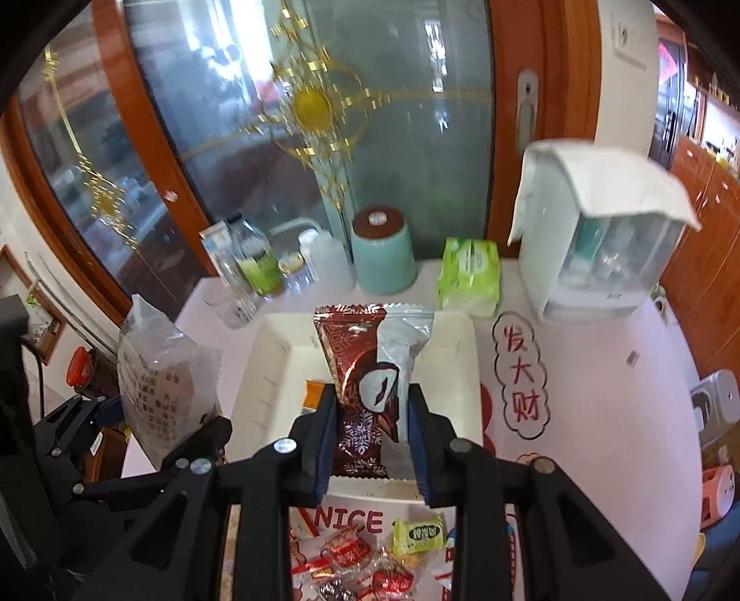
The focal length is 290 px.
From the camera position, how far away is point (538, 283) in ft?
1.292

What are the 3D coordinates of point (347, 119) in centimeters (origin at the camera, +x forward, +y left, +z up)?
(37.3, 3.8, 32.0)

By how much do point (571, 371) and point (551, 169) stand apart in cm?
30.7

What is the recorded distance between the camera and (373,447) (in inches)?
3.98

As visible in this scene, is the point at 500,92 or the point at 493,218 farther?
the point at 493,218

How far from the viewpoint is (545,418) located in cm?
33.5

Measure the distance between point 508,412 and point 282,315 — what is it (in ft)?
1.191

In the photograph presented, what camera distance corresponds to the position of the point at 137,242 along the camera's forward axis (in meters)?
0.632

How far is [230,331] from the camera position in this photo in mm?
532

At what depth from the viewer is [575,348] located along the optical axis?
0.386 metres

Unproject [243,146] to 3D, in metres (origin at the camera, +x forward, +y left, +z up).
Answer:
(0.405, 0.231, 0.311)

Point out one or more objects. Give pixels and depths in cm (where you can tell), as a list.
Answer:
- glass door [323,116]
- teal canister [383,254]: 44.7 cm

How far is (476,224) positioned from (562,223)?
0.251 meters

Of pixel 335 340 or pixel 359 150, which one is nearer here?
pixel 335 340

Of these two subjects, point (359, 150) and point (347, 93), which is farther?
point (359, 150)

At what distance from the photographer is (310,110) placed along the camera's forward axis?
1.171ft

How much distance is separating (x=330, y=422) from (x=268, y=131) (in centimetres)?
49.0

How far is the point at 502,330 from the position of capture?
435 mm
